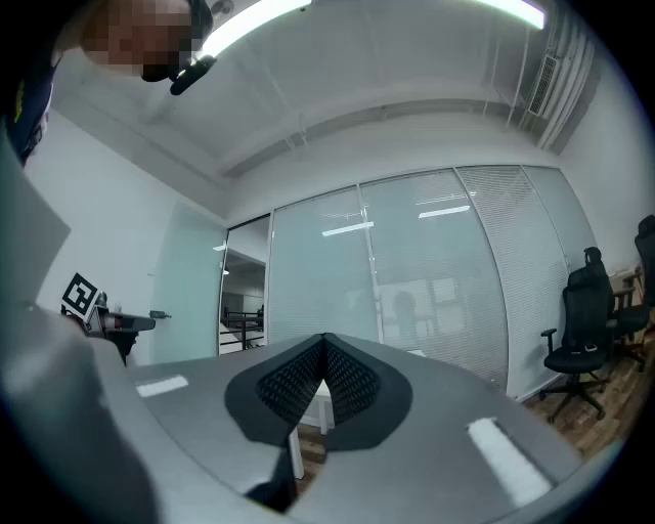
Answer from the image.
Question: Quick one: the spot at column 293, row 256 or the spot at column 331, row 154, which is farther out from the camera?
Answer: The spot at column 331, row 154.

Question: Quick one: the spot at column 416, row 224 or the spot at column 197, row 275, which is farther out from the camera?
Answer: The spot at column 197, row 275.

Question: Quick one: the spot at column 259, row 233 or the spot at column 450, row 254, which is farther out from the camera?
Answer: The spot at column 259, row 233.

Question: If you stretched a string from the spot at column 197, row 275 straight to the spot at column 293, row 256, how long would it be? Round it.
Answer: Estimated: 1.4 metres.

Question: Depth reading at the spot at column 211, row 142? Round it.
Answer: 1.8 metres from the camera.

Question: In three-dimensional space, how far apart are the spot at column 259, row 233 and the spot at column 331, row 154? Round it.
Answer: It comes to 1.6 metres.

Question: Estimate the real-world distance between the spot at column 450, row 254 and the spot at column 416, row 224. Round it.
Answer: Close to 0.4 metres.

